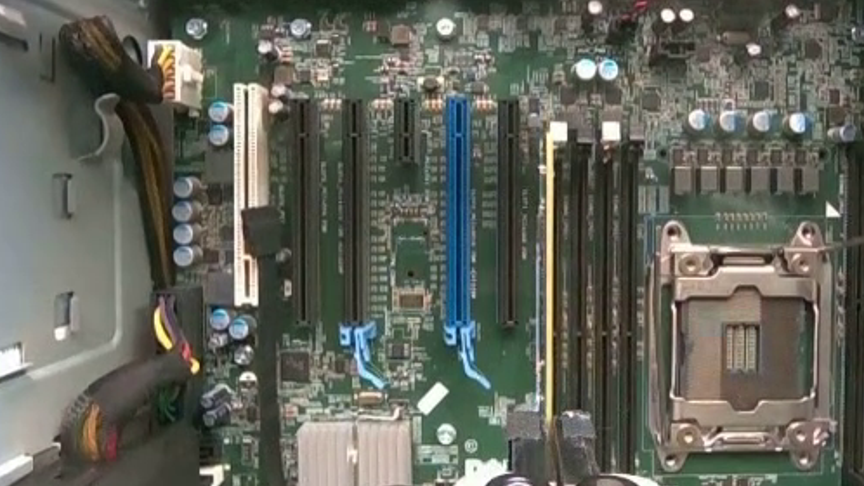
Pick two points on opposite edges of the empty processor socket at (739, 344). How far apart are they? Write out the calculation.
Actual size ~ 8.4 cm
Edge pixels: (739, 245), (739, 452)
Size in the image = 452 - 245 = 207 px
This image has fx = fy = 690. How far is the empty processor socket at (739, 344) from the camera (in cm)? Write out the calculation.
Depth = focal length * actual size / size in the image = 690 * 8.4 / 207 = 28.0 cm
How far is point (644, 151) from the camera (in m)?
0.279
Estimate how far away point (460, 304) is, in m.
0.274
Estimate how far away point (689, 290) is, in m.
0.275
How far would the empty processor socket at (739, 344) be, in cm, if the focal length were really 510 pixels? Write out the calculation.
Depth = focal length * actual size / size in the image = 510 * 8.4 / 207 = 20.7 cm
